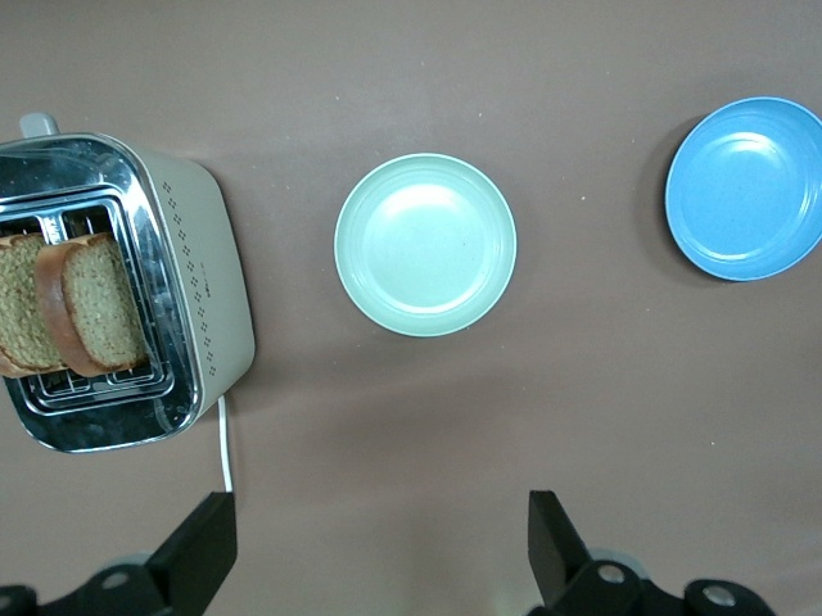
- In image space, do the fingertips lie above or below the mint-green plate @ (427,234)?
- Below
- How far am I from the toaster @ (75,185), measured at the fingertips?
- Roughly 35.1 cm
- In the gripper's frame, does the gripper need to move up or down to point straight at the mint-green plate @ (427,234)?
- Up
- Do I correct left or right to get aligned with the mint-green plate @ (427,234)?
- Right
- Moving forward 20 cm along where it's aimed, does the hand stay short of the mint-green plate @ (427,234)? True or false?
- True
